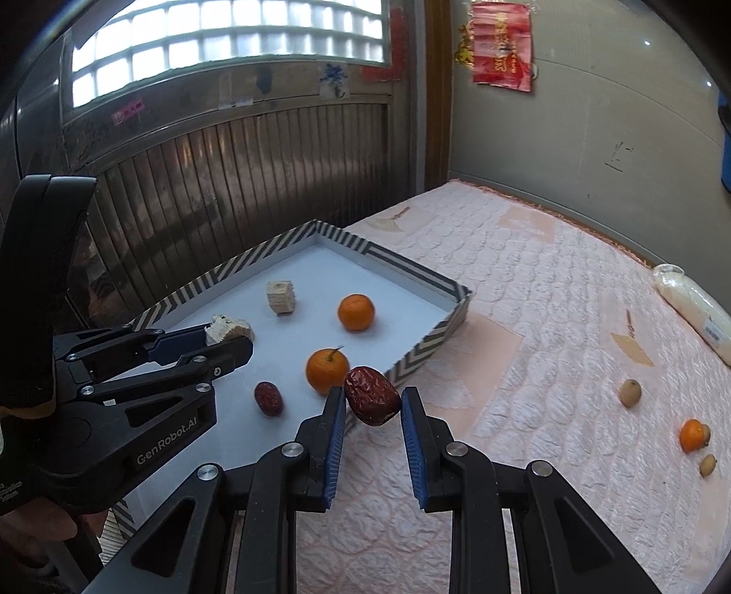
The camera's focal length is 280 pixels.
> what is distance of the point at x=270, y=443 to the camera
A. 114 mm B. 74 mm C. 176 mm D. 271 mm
C.
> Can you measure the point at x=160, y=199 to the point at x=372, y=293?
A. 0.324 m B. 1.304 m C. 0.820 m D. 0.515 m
A.
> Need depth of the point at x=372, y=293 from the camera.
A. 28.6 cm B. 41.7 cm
A.
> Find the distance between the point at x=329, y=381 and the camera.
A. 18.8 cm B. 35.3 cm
A.
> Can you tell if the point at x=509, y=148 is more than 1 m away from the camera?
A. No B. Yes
A.
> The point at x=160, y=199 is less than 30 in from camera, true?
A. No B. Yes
B.
